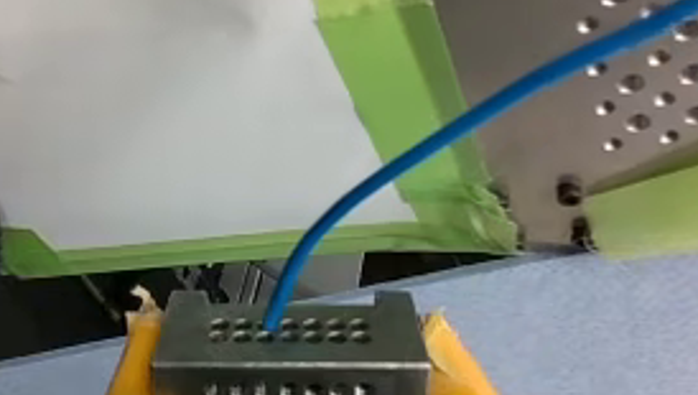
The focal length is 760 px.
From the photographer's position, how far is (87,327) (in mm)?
812

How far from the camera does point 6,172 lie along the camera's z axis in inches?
16.97

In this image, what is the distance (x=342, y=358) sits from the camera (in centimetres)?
11.1

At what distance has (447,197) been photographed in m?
0.363

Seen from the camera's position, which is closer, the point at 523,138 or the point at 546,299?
the point at 523,138

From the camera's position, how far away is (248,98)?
332 mm

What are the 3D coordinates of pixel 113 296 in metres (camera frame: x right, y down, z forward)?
(-0.267, 0.113, 0.847)

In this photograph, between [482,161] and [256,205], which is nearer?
[482,161]

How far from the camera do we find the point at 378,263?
422mm

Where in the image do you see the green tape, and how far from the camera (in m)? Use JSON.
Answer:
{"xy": [370, 24], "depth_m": 0.290}

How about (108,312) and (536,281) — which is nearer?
(536,281)

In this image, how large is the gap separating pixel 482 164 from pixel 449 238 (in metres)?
0.059

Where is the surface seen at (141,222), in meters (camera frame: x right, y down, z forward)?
(-0.119, 0.014, 0.433)

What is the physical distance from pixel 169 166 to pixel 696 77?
0.235 m

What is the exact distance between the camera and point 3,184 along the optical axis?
439 mm

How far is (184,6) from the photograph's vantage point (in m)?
0.299

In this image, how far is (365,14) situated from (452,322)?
0.182 metres

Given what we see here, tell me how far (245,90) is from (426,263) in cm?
14.4

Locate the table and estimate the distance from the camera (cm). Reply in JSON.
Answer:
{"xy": [678, 87], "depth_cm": 29.2}
